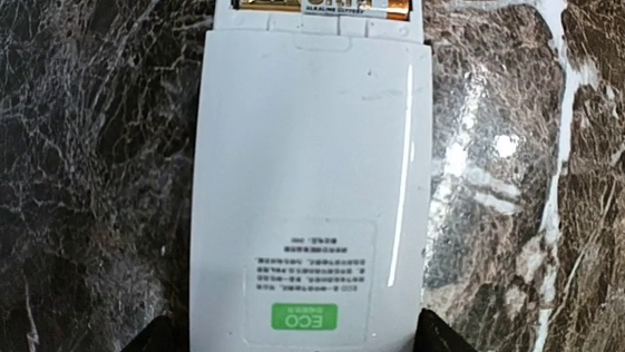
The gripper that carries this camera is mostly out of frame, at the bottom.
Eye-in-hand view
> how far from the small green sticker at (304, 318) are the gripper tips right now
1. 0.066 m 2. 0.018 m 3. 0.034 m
2
